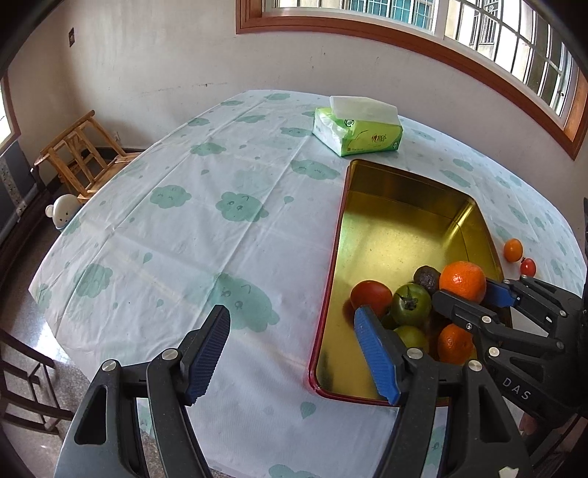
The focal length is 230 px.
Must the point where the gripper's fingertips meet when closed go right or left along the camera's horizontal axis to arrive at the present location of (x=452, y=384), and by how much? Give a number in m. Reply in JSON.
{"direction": "right", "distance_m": 0.060}

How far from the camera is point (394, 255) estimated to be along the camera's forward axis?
0.22m

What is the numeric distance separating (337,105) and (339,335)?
12.08 inches

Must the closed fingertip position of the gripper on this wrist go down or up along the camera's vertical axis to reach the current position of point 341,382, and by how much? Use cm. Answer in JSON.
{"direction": "down", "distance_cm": 6.5}

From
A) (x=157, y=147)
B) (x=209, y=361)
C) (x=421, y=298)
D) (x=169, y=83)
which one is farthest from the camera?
(x=169, y=83)

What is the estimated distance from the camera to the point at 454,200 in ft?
0.76

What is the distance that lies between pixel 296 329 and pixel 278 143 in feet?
0.97

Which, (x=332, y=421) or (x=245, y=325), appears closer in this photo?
(x=332, y=421)

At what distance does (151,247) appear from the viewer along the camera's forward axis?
0.705 feet

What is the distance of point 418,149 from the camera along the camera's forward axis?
37.9cm

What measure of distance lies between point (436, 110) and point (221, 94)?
91.6 centimetres

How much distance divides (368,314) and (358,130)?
0.976 feet

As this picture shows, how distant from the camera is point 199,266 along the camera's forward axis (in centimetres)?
20.4

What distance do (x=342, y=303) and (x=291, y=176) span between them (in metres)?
0.18

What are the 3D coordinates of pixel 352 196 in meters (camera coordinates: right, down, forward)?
(0.074, -0.066, 0.267)

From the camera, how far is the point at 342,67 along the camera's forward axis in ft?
1.98

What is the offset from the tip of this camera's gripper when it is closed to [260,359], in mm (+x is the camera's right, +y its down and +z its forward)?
(-25, 49, 27)

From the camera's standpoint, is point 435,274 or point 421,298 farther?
point 435,274

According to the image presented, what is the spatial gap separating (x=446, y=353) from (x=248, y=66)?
3.476 feet

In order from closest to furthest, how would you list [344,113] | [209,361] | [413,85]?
[209,361], [344,113], [413,85]

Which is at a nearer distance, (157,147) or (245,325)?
(245,325)

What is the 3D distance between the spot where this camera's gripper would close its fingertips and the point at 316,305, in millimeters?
61

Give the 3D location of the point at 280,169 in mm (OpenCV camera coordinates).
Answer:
(-16, -112, 299)

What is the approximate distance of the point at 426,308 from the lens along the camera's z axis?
152mm

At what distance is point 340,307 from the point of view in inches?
7.30

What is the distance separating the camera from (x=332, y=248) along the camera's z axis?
0.22 m

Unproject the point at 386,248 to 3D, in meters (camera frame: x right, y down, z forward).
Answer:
(0.098, -0.001, 0.224)
